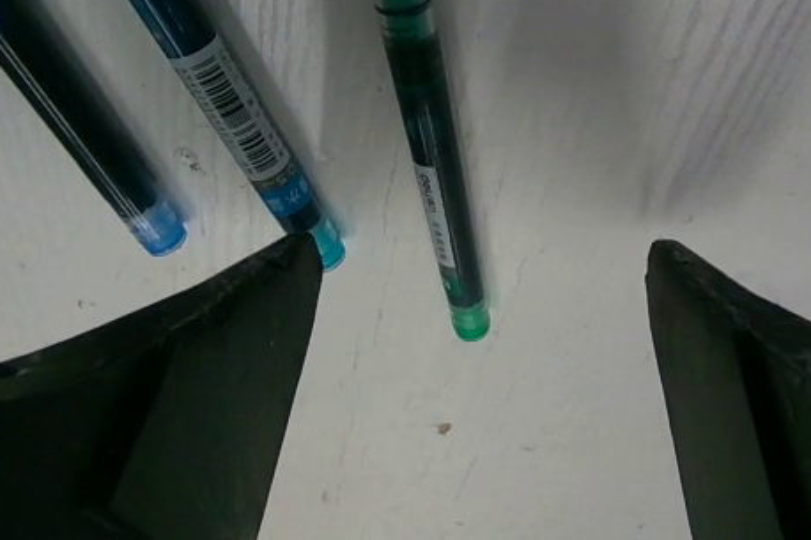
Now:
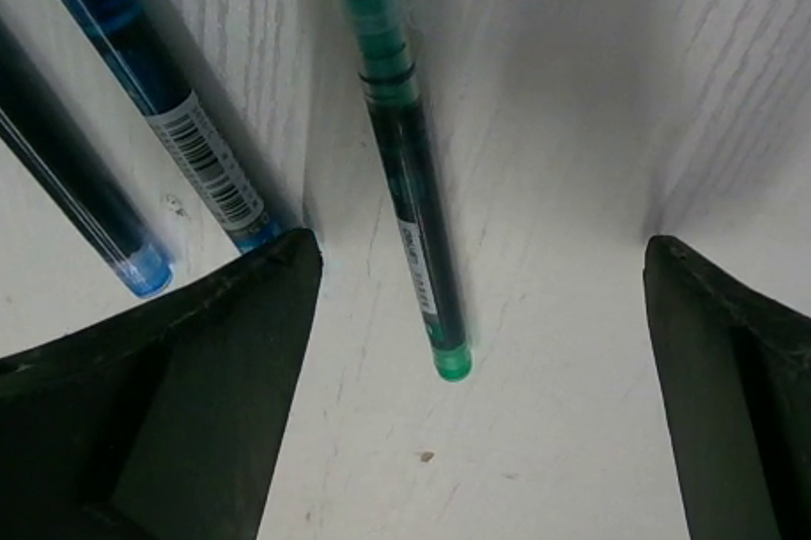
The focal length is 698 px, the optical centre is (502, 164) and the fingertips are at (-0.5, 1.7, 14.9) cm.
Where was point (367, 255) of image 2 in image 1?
[383, 209]
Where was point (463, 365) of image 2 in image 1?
[480, 324]
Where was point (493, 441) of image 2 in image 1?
[511, 410]
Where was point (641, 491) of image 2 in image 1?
[661, 464]
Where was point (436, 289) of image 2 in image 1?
[454, 241]
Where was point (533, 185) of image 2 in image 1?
[550, 131]
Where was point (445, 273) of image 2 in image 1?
[463, 225]
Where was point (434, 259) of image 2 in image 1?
[452, 209]
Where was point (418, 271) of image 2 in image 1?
[436, 221]
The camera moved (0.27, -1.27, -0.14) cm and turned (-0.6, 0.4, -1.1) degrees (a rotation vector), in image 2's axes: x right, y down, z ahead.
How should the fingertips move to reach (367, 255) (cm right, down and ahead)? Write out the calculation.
In image 1: (383, 209)
Lens distortion: small
Without the rotation = (383, 209) rotated by (0.6, -0.4, 1.1) degrees = (377, 199)
Disparity in y = 199 − 255 = -56 px
Pixels from centre = 199 − 164 = 35 px
Depth = (focal length × move down − pixels from centre × move ahead) / disparity = (698 × (-1.27) − 35 × (-0.14)) / (-56) = (-886.46 − (-4.9)) / (-56) = -881.56 / (-56) = 15.7 cm
Right of the camera = (x − centre x) × depth / focal length = (367 − 502) × 15.7 / 698 = -3.0 cm
Down from the camera = (y − centre y) × depth / focal length = (255 − 164) × 15.7 / 698 = 2.0 cm
From the fingertips = (right, down, depth) − fingertips = (-3.0, 2.0, 15.7) − (-0.5, 1.7, 14.9) = (-2.5, 0.3, 0.8) cm
If I closed now, would that point be between the fingertips? maybe
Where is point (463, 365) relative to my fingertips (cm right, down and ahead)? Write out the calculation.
In image 1: (480, 324)
Lens distortion: small
Without the rotation = (480, 324) rotated by (0.6, -0.4, 1.1) degrees = (472, 316)
Disparity in y = 316 − 365 = -49 px
Pixels from centre = 316 − 164 = 152 px
Depth = (focal length × move down − pixels from centre × move ahead) / disparity = (698 × (-1.27) − 152 × (-0.14)) / (-49) = (-886.46 − (-21.28)) / (-49) = -865.18 / (-49) = 17.7 cm
Right of the camera = (x − centre x) × depth / focal length = (463 − 502) × 17.7 / 698 = -1.0 cm
Down from the camera = (y − centre y) × depth / focal length = (365 − 164) × 17.7 / 698 = 5.1 cm
From the fingertips = (right, down, depth) − fingertips = (-1.0, 5.1, 17.7) − (-0.5, 1.7, 14.9) = (-0.5, 3.4, 2.8) cm
If I closed now, would that point be between the fingertips? no
